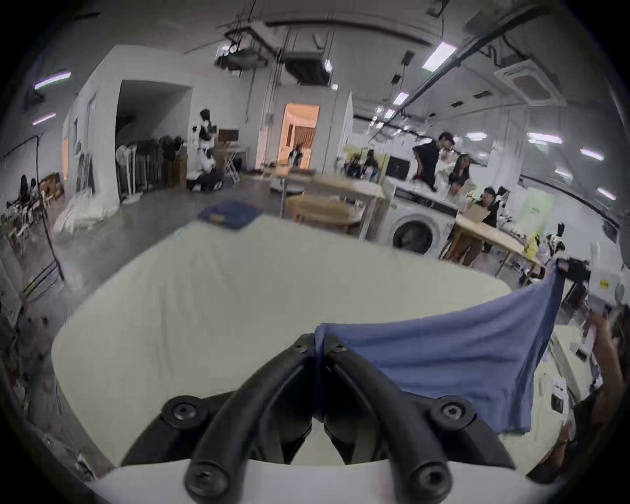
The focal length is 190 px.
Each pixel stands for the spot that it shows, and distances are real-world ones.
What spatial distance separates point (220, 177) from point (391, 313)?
3669mm

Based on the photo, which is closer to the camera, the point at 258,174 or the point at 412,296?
the point at 412,296

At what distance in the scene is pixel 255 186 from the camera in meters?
3.862

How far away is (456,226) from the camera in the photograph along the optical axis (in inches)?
49.95

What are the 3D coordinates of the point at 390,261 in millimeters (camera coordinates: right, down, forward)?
(354, 39, 828)

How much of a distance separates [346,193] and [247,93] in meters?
5.740

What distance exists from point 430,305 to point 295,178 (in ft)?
4.018

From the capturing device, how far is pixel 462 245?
1608 mm

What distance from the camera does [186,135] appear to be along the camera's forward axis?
313.6 cm

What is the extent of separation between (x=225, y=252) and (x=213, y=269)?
0.102 meters

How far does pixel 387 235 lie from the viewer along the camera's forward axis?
1404mm

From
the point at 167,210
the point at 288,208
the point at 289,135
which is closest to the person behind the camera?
the point at 288,208

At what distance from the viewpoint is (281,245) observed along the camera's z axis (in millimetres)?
759

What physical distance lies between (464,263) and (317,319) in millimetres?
2172

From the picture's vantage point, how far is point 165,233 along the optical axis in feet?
5.690

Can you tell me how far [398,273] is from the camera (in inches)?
29.26

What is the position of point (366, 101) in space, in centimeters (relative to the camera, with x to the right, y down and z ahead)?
(206.0, -611.5, 579.3)

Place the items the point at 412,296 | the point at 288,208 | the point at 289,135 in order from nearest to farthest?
the point at 412,296
the point at 288,208
the point at 289,135

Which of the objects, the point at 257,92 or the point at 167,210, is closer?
the point at 167,210

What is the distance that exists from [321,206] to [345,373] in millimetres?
1804

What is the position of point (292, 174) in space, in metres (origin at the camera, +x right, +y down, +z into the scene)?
(-0.187, -0.639, 1.428)

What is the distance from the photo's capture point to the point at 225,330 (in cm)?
38.1

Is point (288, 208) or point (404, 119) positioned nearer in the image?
point (288, 208)
